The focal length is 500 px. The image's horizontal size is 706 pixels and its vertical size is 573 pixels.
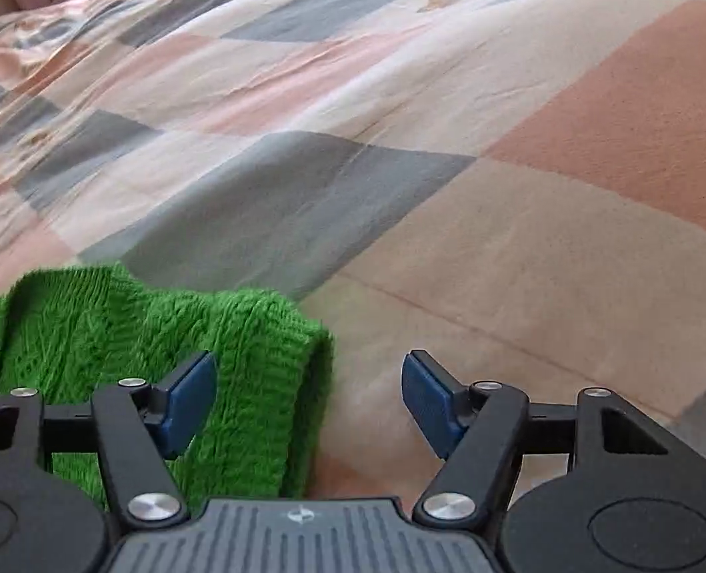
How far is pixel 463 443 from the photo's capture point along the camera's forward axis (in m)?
0.078

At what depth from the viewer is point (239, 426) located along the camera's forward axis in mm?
164

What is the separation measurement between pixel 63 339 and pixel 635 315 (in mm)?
258

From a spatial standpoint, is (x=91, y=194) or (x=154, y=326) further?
(x=91, y=194)

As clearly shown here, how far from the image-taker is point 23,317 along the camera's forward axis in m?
0.247

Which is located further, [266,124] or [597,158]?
[266,124]

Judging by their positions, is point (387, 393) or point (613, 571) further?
point (387, 393)

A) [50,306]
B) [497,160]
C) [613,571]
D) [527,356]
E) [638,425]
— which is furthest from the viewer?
[50,306]

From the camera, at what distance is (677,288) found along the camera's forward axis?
13.6 centimetres

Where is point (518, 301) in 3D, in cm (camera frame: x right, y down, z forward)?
(5.5, 0.6, 15.9)

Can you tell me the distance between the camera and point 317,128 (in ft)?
0.798

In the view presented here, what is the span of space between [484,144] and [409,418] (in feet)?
0.352

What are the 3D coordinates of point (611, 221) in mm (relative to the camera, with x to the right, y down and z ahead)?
(89, -20, 152)

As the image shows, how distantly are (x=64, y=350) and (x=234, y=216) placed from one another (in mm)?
114

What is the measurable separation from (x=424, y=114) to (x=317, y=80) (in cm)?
11.2

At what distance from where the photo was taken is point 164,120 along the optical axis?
37.0cm

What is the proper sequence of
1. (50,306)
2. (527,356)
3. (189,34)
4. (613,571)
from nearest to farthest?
(613,571), (527,356), (50,306), (189,34)

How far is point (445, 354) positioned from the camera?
165 mm

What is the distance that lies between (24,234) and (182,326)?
0.263 metres

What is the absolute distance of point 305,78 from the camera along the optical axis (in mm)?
307

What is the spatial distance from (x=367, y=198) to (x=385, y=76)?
0.082 meters

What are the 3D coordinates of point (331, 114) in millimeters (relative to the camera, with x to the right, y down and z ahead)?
(-10, -88, 245)

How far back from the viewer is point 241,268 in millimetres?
223
